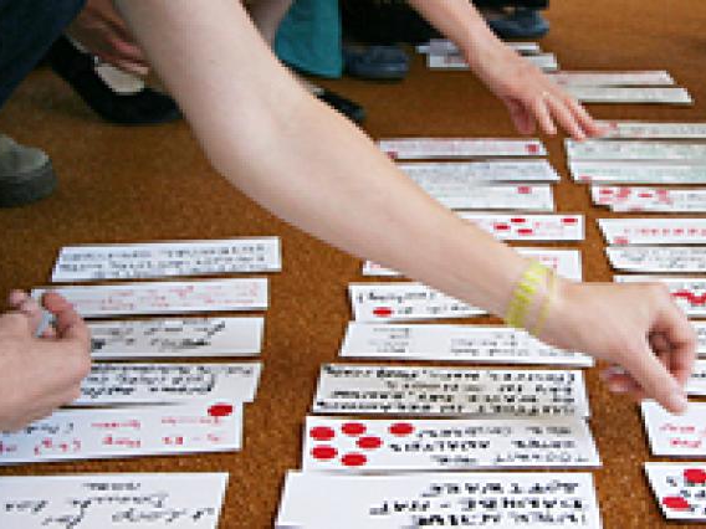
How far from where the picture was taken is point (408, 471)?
78cm

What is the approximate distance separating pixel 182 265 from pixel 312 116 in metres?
0.53

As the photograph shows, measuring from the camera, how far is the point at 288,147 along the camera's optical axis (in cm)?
66

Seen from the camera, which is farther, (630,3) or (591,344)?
(630,3)

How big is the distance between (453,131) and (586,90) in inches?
13.6

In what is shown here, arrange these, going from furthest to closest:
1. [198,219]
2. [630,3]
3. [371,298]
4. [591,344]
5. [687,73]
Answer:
[630,3]
[687,73]
[198,219]
[371,298]
[591,344]

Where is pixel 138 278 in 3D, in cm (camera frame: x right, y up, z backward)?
(-28, -2, -112)

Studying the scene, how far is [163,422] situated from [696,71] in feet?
4.80

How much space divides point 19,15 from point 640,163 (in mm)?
1011

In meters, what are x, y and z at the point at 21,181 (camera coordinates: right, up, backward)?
(-0.51, 0.13, -1.33)

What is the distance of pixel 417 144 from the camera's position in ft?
4.88

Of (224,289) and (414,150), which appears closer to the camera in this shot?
(224,289)

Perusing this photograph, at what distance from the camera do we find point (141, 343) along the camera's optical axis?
0.99 m

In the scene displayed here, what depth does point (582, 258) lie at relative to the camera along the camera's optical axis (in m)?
1.14

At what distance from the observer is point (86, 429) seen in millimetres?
855

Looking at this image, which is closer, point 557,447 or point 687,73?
point 557,447

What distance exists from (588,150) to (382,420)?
79 centimetres

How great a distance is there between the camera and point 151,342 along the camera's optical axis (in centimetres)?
99

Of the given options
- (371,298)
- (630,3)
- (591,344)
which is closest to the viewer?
(591,344)

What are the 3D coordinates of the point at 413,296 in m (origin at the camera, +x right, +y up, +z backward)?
(0.07, -0.04, -1.05)

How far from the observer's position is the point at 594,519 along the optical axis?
73 cm

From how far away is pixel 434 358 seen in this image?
0.94 metres

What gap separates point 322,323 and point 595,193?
1.73ft
